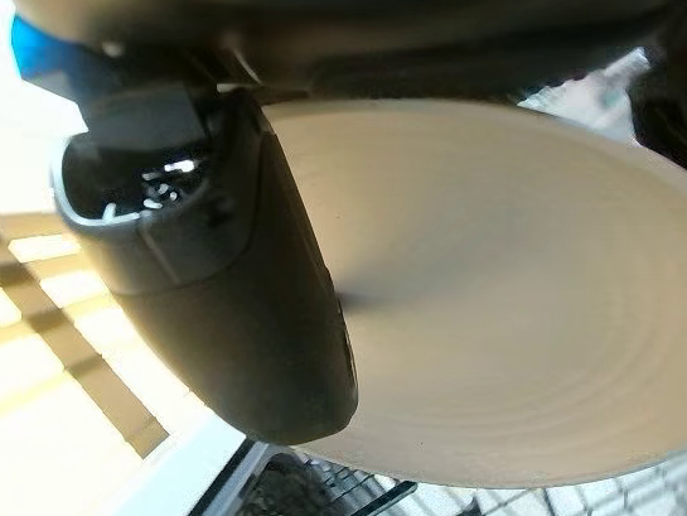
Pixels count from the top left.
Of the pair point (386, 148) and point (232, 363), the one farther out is point (386, 148).
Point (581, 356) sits 13 centimeters from the camera.
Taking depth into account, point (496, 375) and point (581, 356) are 3 centimeters apart.
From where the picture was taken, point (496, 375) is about 15 centimeters away.
